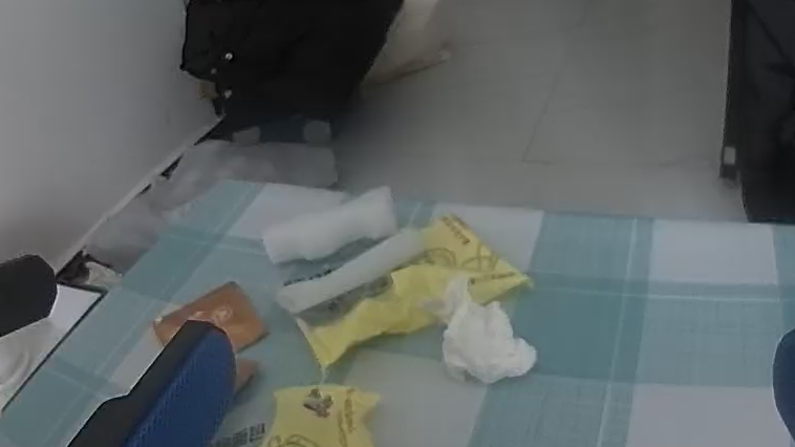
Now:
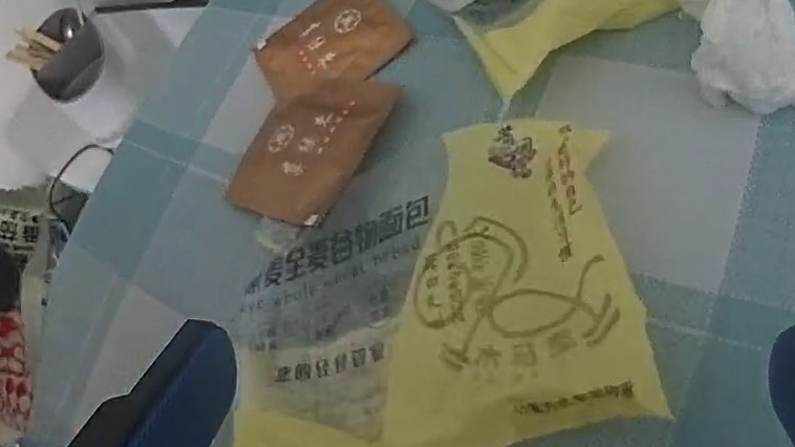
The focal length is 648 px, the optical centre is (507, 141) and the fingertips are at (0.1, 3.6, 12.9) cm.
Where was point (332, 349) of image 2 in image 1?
out of view
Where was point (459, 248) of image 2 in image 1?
out of view
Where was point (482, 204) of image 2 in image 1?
[297, 428]
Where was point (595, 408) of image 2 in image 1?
out of view
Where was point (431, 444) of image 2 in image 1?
out of view
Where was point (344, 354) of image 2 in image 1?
out of view
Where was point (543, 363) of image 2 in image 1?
out of view
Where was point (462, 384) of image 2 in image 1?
out of view
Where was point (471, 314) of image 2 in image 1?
out of view
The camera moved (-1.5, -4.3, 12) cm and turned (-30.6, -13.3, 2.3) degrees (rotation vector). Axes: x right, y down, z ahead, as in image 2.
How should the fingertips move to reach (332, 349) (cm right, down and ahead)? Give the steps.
In image 1: out of view, so can't triangulate
Depth by eye ≈ 17.9 cm
Right of the camera ≈ -5.1 cm
Down from the camera ≈ 6.1 cm
Offset = (right, down, depth) - fingertips = (-5.1, 6.1, 17.9) - (0.1, 3.6, 12.9) = (-5.2, 2.5, 5.0) cm
Would the fingertips close on that exact spot? no
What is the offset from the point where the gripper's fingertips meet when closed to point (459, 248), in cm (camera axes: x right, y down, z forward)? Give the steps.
In image 1: out of view, so can't triangulate
Depth by eye ≈ 17.3 cm
Right of the camera = (x - centre x) · depth / focal length = (459 - 507) · 17.3 / 648 = -1.3 cm
Down from the camera = (y - centre y) · depth / focal length = (248 - 141) · 17.3 / 648 = 2.9 cm
Offset = (right, down, depth) - fingertips = (-1.3, 2.9, 17.3) - (0.1, 3.6, 12.9) = (-1.4, -0.7, 4.4) cm
Would the fingertips close on that exact spot? no
